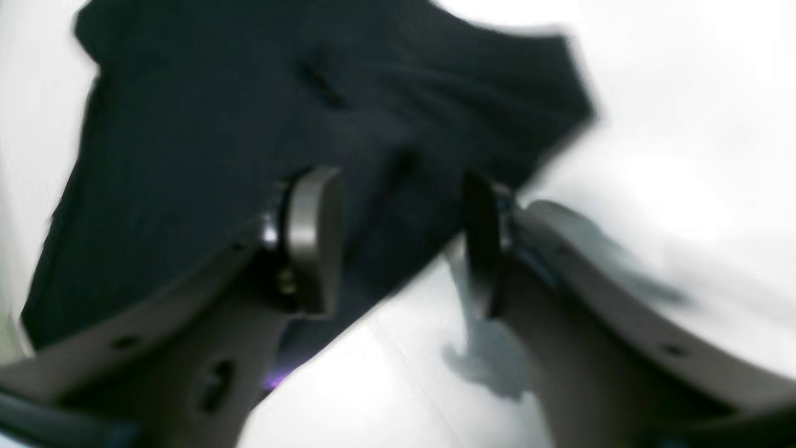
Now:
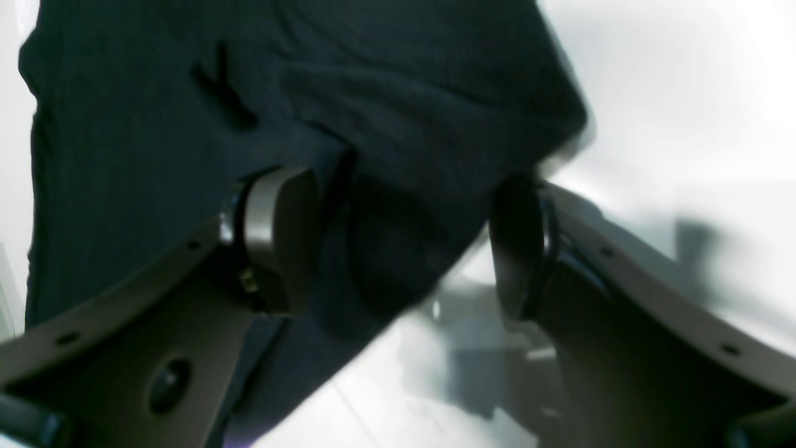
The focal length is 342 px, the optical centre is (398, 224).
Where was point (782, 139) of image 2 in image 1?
[733, 177]
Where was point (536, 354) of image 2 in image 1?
hidden
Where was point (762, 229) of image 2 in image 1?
[720, 230]
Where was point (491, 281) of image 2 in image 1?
hidden
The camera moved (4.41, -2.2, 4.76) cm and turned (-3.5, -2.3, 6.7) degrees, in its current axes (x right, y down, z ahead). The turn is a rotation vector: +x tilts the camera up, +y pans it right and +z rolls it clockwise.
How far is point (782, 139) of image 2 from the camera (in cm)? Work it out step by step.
In image 1: (733, 177)
Lens distortion: too large to triangulate
Depth ≈ 7.8 cm
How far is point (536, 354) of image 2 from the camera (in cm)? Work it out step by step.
In image 1: hidden, so can't triangulate
Depth ≈ 11.7 cm
